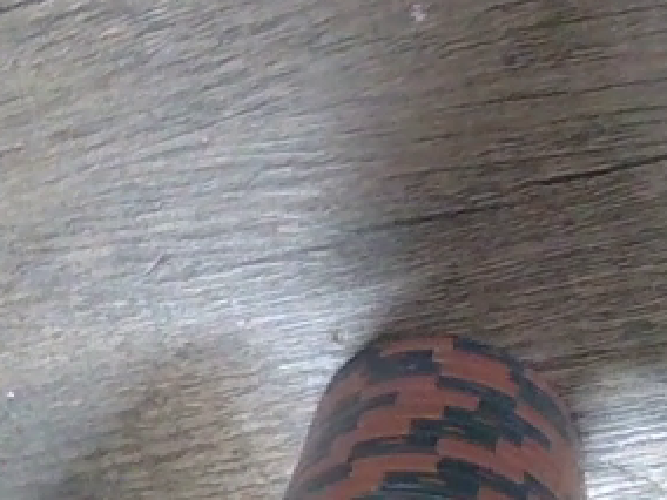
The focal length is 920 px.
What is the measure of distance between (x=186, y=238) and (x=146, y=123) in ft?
0.055

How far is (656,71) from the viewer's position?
0.107 metres

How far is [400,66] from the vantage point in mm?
114

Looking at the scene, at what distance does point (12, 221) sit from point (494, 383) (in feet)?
0.241

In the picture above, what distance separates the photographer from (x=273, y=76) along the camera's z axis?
0.390 feet

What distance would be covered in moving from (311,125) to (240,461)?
0.182 feet

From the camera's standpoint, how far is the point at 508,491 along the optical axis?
103 mm

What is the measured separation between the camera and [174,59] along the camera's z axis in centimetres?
12.1

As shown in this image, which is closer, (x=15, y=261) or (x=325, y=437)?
(x=325, y=437)

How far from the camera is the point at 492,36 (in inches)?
4.35

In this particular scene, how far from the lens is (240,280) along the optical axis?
13.1 cm

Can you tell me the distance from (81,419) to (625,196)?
9.1 centimetres

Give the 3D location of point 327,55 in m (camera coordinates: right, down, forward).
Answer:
(-0.001, -0.024, 0.116)

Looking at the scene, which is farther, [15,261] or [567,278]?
[15,261]

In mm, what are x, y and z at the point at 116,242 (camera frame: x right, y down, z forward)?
(-31, -1, 134)

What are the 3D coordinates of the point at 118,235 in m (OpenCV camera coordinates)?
(-0.031, -0.002, 0.133)

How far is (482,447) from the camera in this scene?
4.26 inches

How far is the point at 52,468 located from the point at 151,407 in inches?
0.94

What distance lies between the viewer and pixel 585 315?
4.74 inches

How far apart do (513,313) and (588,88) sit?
3.2 cm
